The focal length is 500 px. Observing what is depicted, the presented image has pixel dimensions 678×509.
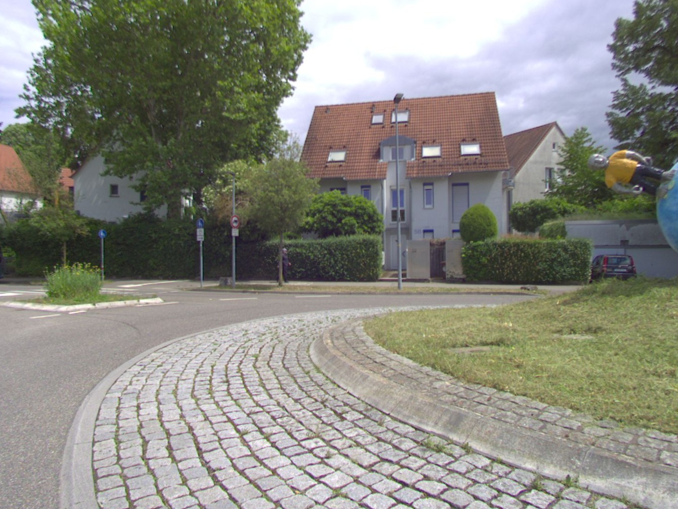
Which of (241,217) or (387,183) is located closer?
(241,217)

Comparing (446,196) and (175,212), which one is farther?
(175,212)

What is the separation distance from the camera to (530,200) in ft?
153

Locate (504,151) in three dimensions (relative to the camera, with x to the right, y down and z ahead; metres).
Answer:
(9.72, -5.93, 30.01)

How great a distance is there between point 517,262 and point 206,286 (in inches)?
595

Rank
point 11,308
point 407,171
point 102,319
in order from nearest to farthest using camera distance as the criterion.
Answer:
point 102,319
point 11,308
point 407,171

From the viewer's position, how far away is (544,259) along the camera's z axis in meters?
24.5

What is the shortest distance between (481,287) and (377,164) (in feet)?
36.4

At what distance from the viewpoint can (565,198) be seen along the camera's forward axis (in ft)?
127

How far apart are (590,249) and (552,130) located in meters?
27.3

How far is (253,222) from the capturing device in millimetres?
26960

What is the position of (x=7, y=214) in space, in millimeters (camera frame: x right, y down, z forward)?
(-28233, -3335, 41670)

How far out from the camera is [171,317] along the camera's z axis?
11.8 meters

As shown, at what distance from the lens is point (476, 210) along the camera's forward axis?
25485 mm

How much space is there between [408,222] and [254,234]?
379 inches

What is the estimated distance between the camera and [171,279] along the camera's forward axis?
2835 centimetres

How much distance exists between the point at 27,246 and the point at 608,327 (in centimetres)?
3235

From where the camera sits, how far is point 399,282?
2599 centimetres

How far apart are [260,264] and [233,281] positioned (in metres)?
2.84

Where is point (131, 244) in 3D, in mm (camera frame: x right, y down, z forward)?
(-11882, -553, 28320)

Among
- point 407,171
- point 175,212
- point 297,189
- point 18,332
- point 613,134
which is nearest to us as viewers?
point 18,332

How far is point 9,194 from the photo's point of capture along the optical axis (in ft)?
147
